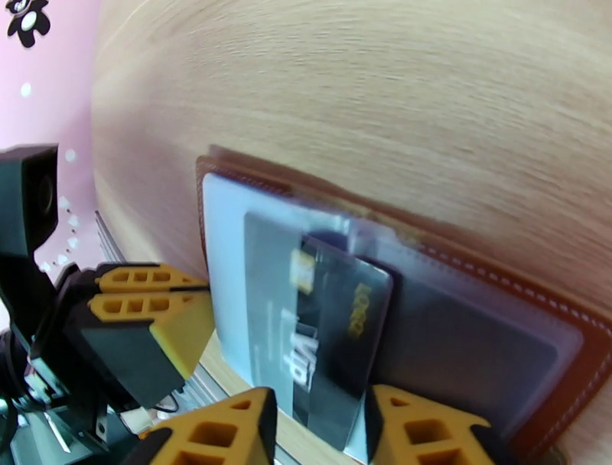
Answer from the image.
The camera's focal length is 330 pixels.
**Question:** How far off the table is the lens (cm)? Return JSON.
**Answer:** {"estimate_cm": 6.8}

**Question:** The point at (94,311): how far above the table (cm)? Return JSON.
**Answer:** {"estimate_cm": 6.6}

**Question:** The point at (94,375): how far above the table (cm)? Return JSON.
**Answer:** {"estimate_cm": 8.1}

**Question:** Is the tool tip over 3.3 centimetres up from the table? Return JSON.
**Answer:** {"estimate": false}

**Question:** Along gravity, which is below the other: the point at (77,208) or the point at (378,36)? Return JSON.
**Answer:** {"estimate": "point at (378,36)"}

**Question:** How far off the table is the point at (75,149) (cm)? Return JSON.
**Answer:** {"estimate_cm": 2.7}

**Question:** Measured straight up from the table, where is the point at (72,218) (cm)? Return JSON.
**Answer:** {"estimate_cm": 5.1}

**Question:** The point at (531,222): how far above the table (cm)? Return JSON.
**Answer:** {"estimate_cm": 0.0}

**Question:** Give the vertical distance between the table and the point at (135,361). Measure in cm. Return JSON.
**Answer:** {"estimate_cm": 5.7}

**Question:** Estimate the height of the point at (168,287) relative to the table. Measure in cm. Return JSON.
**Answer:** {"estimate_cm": 2.6}

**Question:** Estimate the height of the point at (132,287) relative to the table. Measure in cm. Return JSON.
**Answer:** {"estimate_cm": 4.2}

